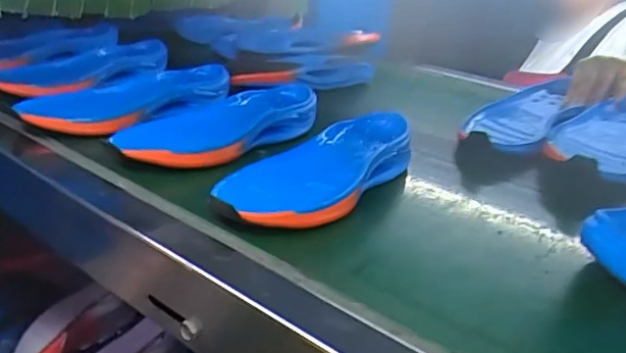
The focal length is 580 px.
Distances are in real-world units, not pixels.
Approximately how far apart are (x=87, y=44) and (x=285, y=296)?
63.0cm

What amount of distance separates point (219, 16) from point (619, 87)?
0.703 meters

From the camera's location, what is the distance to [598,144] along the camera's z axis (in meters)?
0.655

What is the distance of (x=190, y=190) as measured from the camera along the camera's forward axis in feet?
1.790

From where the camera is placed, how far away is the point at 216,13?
1.082 m

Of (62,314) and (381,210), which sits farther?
(62,314)

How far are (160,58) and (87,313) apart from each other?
0.416 meters

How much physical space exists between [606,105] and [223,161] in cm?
49.0

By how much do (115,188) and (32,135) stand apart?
0.159 meters

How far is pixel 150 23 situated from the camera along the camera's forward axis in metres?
1.007

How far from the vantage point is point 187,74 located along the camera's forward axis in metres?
0.751

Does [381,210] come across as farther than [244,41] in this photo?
No

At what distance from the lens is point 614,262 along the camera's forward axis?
1.346 ft

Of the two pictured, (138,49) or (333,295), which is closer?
(333,295)

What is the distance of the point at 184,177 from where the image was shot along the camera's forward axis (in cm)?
55.4

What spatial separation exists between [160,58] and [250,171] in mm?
408

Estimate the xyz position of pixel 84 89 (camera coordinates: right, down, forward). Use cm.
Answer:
(-28.1, -10.7, 71.2)

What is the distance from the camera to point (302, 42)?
87.5 cm

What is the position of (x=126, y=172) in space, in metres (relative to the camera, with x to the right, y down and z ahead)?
(-0.178, -0.003, 0.556)

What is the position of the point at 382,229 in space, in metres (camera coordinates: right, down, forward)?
(0.061, 0.046, 0.505)

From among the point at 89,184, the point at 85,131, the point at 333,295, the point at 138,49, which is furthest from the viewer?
the point at 138,49

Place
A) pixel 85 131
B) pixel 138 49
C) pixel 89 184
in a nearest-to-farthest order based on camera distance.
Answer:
pixel 89 184 → pixel 85 131 → pixel 138 49

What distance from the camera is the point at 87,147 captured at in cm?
59.7
